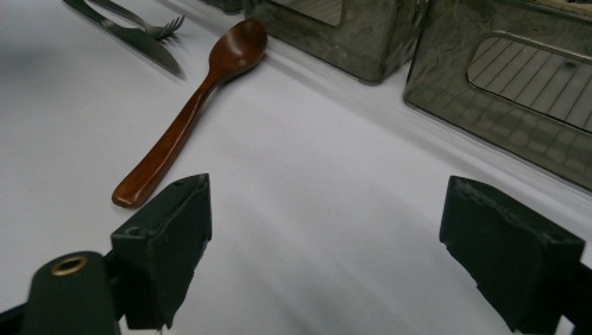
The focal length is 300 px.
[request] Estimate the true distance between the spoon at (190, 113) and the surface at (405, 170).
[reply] About 13.2 centimeters.
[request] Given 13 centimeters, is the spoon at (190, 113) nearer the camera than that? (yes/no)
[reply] No.
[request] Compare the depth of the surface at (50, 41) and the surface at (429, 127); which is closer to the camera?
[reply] The surface at (429, 127).
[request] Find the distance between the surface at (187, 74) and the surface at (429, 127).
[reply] About 17.8 centimeters.
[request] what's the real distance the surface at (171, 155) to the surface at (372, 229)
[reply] About 11.6 centimeters.
